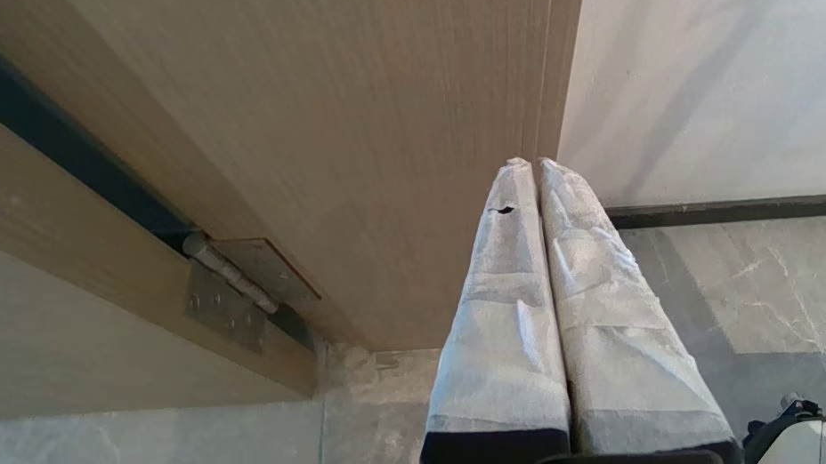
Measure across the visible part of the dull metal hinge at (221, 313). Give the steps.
Actual size ≈ 4.0 cm
Opposite edges: (212, 330), (235, 291)
Size in pixels = √((235 - 212)² + (330 - 291)²) = 45 px
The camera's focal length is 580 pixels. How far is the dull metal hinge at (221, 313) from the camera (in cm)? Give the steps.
Depth = focal length · actual size / size in pixels = 580 · 4.0 / 45 = 51.6 cm
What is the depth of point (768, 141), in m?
0.646
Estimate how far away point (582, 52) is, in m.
0.496
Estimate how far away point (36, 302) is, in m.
0.350
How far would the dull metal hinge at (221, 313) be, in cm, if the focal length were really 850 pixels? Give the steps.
Depth = focal length · actual size / size in pixels = 850 · 4.0 / 45 = 75.6 cm
